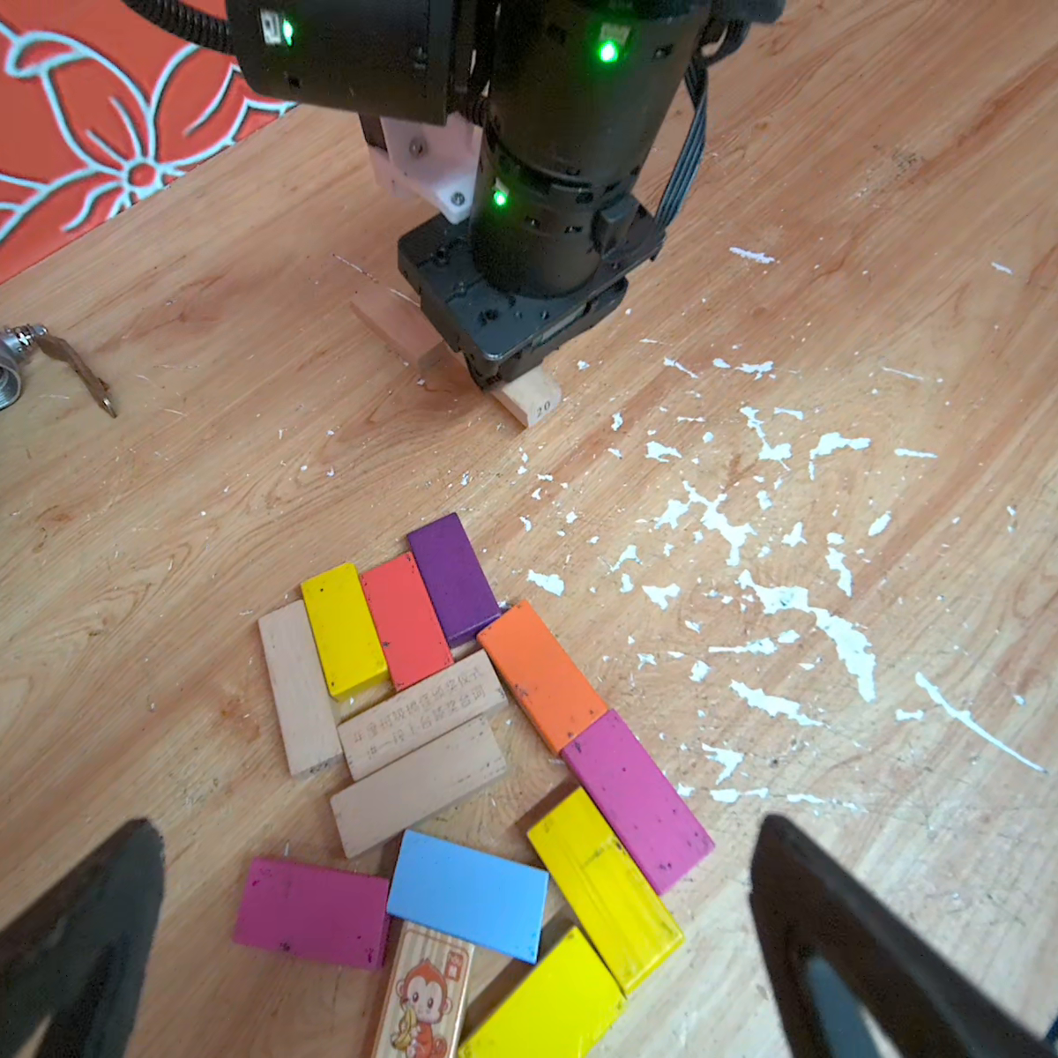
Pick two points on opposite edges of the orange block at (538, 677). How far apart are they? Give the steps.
Physical size ~ 3.0 cm
Edges: (514, 696), (568, 655)
Size in pixels = sqrt((568 - 514)**2 + (696 - 655)**2) = 68 px
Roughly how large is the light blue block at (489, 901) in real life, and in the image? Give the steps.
Physical size ~ 5.9 cm
Edges: (395, 873), (542, 918)
Size in pixels = sqrt((542 - 395)**2 + (918 - 873)**2) = 154 px
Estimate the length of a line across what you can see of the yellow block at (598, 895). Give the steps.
Physical size ~ 2.9 cm
Edges: (574, 912), (637, 868)
Size in pixels = sqrt((637 - 574)**2 + (912 - 868)**2) = 77 px
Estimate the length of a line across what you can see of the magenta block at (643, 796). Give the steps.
Physical size ~ 2.9 cm
Edges: (608, 823), (666, 780)
Size in pixels = sqrt((666 - 608)**2 + (823 - 780)**2) = 72 px
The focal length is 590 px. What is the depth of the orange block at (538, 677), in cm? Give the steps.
Depth = focal length * physical size / size in pixels = 590 * 3.0 / 68 = 26.0 cm
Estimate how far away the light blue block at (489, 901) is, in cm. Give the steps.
Depth = focal length * physical size / size in pixels = 590 * 5.9 / 154 = 22.6 cm
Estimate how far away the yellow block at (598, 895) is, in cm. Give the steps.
Depth = focal length * physical size / size in pixels = 590 * 2.9 / 77 = 22.2 cm
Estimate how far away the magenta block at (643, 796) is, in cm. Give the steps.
Depth = focal length * physical size / size in pixels = 590 * 2.9 / 72 = 23.8 cm
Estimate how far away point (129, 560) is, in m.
0.34
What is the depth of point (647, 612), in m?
0.29
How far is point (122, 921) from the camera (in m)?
0.08
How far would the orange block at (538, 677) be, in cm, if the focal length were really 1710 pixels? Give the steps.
Depth = focal length * physical size / size in pixels = 1710 * 3.0 / 68 = 75.4 cm
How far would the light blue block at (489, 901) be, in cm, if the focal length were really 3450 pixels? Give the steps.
Depth = focal length * physical size / size in pixels = 3450 * 5.9 / 154 = 132.2 cm
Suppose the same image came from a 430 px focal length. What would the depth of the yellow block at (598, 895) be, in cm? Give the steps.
Depth = focal length * physical size / size in pixels = 430 * 2.9 / 77 = 16.2 cm
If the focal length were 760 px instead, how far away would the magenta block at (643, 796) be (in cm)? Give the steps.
Depth = focal length * physical size / size in pixels = 760 * 2.9 / 72 = 30.6 cm
